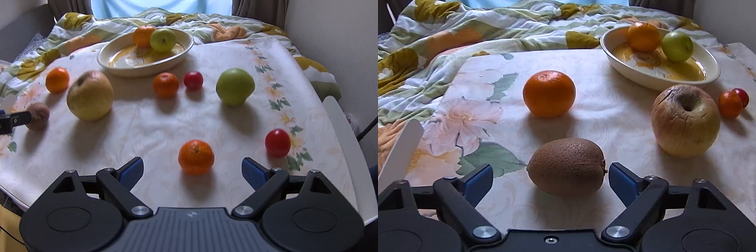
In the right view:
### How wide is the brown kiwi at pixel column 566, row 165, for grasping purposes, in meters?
0.06 meters.

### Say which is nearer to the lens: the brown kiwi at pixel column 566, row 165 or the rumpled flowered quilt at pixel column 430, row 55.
The brown kiwi.

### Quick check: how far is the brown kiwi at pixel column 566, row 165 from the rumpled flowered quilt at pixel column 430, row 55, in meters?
0.84 meters.

